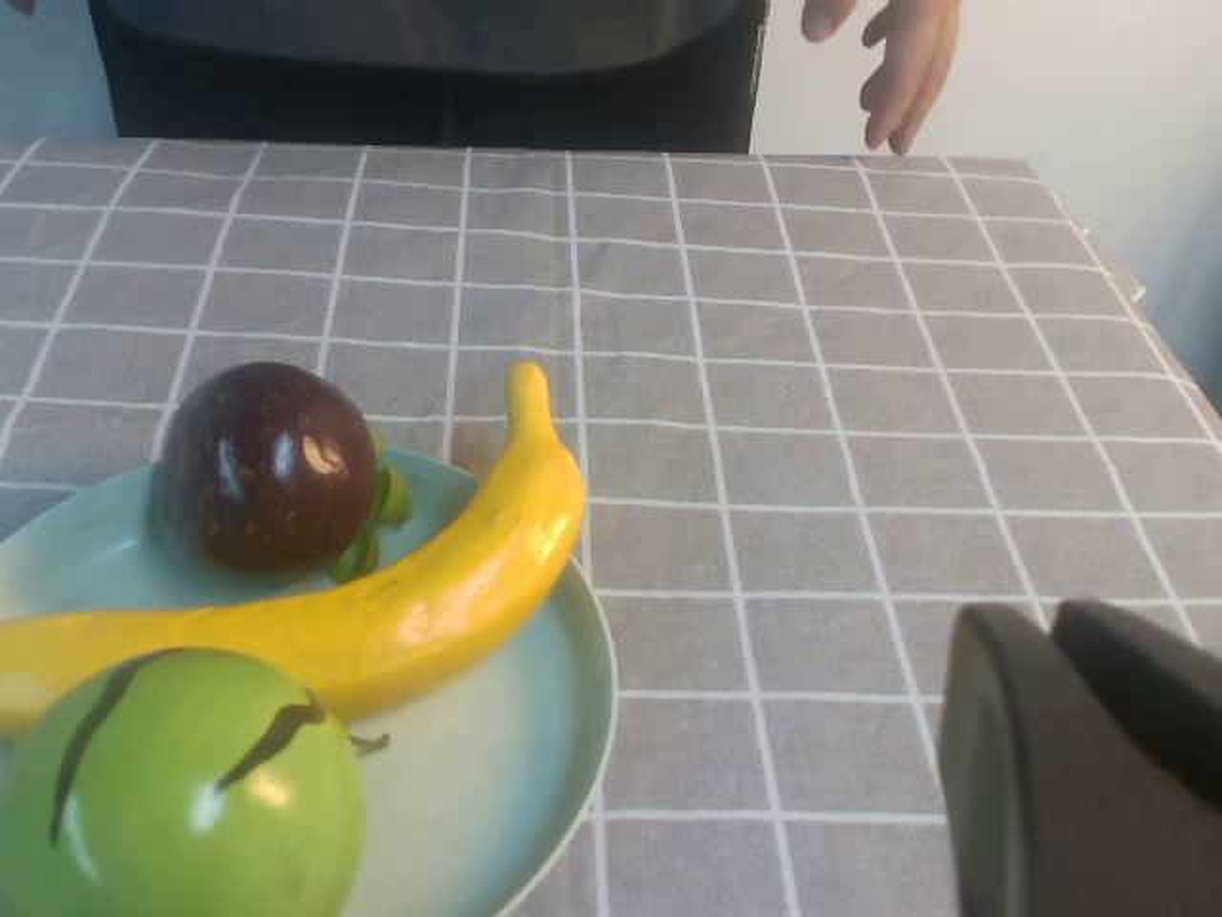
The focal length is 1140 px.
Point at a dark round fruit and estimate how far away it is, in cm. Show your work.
Position in the image: (270, 463)
Opposite edges: (161, 467), (375, 467)
Apparent size = 375 − 161 = 214 px
Actual size ≈ 6.1 cm
Distance = focal length × actual size ÷ apparent size = 1140 × 6.1 ÷ 214 = 32.5 cm
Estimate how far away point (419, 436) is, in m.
0.41
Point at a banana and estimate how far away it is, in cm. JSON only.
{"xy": [371, 640], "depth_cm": 29.6}
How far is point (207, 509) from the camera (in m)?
0.33
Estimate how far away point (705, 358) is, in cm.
47.3
